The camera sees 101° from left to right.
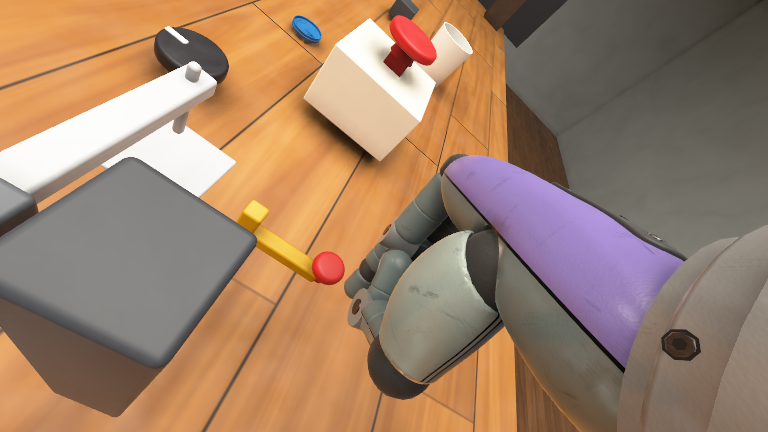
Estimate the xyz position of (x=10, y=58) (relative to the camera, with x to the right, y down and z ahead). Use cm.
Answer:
(-27.2, -11.5, 23.2)

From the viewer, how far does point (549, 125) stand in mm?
4736

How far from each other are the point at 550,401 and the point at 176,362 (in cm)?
201.7

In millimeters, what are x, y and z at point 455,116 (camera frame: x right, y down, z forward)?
(156, -217, 693)

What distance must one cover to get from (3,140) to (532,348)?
321 millimetres

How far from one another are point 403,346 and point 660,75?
5336 mm

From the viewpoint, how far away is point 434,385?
321mm

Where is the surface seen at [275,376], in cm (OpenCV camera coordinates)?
(-8.1, 12.0, 23.8)

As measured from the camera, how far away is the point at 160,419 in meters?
0.19

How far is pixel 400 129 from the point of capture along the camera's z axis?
0.37 m

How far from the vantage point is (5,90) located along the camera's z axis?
0.724 feet

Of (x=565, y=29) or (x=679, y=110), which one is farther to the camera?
(x=565, y=29)

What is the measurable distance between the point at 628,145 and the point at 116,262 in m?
4.57

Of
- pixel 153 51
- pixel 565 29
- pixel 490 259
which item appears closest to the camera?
pixel 490 259

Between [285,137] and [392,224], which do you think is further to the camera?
[285,137]

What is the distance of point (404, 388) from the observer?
0.10 metres

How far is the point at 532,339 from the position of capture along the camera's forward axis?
0.204ft

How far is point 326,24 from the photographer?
0.54 m

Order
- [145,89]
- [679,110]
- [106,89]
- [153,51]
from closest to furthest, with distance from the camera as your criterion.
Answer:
[145,89] < [106,89] < [153,51] < [679,110]

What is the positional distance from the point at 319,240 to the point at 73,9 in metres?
0.29

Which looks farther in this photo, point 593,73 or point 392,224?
point 593,73

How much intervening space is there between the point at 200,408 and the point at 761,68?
4673mm

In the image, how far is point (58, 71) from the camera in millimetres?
247
